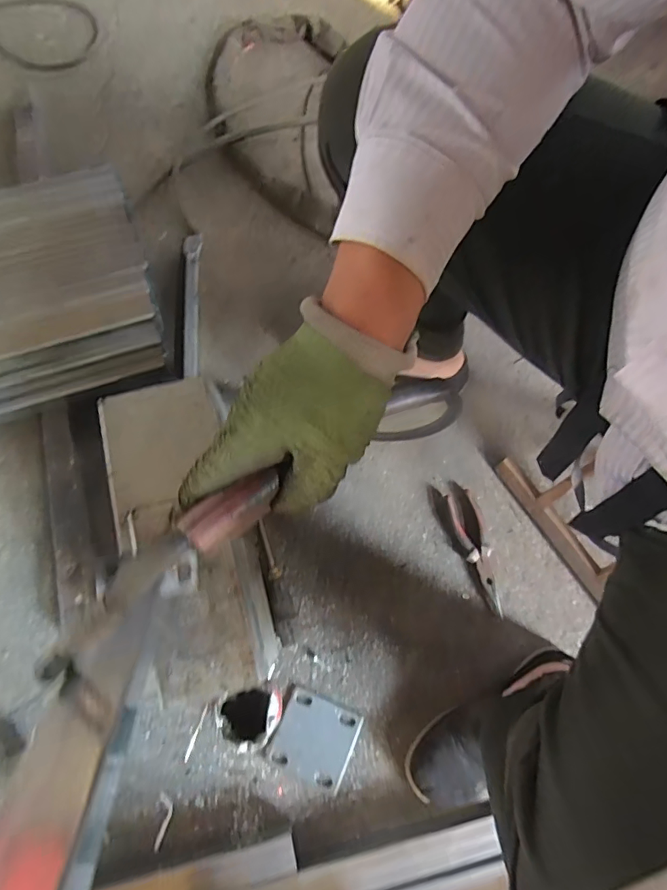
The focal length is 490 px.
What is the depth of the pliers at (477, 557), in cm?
75.7
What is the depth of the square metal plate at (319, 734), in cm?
68.2
